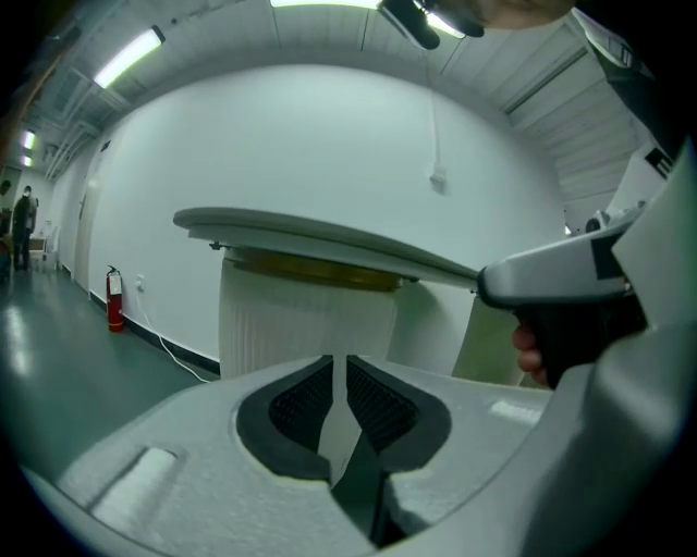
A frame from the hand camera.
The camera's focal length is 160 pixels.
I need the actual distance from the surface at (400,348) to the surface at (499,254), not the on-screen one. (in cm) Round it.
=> ~89 centimetres
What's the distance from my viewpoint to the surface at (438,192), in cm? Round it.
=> ~78 centimetres
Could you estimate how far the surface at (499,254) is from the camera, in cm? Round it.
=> ~84 centimetres
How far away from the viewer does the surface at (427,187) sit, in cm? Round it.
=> ~77 centimetres
